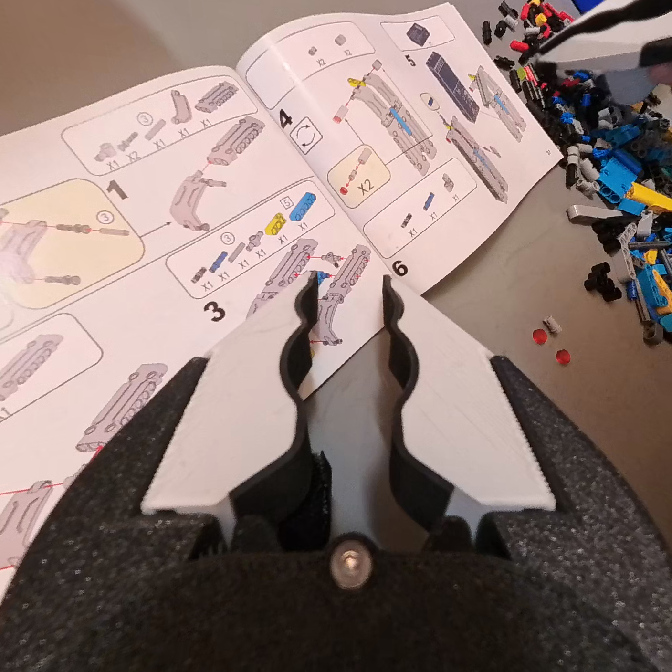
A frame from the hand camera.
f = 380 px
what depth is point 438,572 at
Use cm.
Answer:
It's roughly 5.2 cm from the lens.
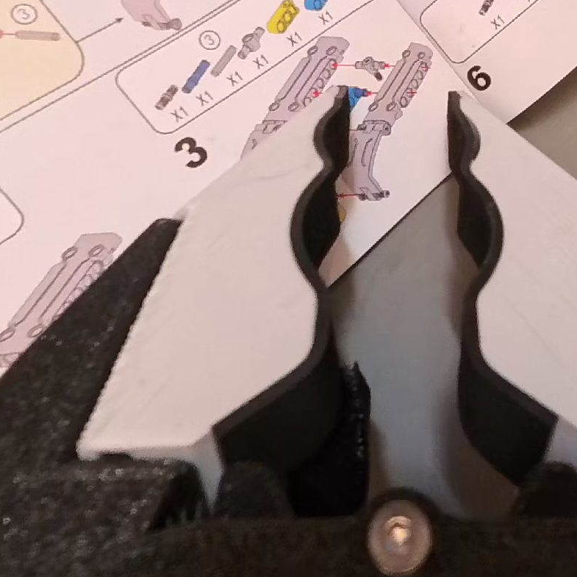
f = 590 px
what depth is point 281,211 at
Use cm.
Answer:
It's roughly 9.7 cm from the lens.
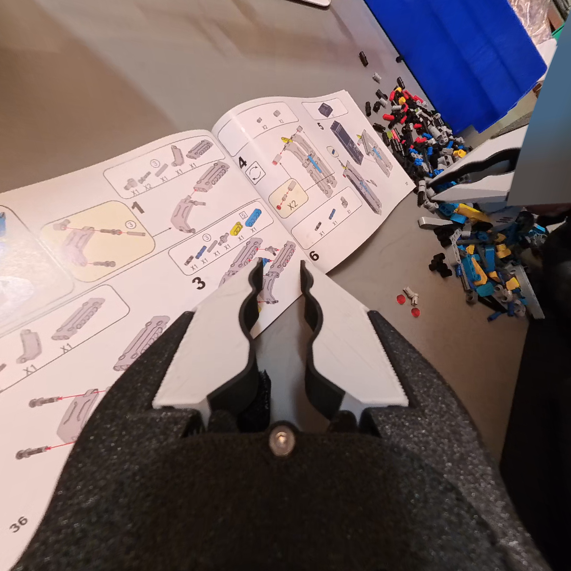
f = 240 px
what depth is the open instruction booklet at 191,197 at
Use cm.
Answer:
It's roughly 14.4 cm from the lens.
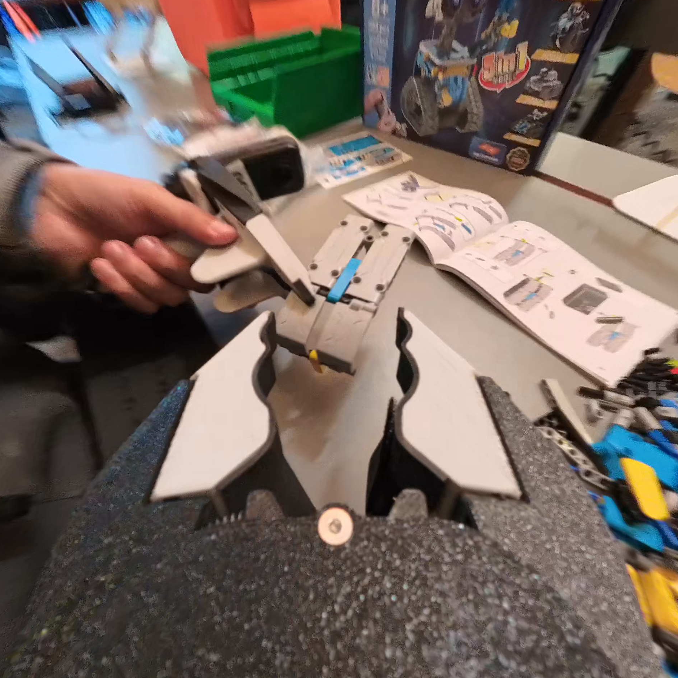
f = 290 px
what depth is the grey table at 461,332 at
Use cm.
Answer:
It's roughly 26.7 cm from the lens.
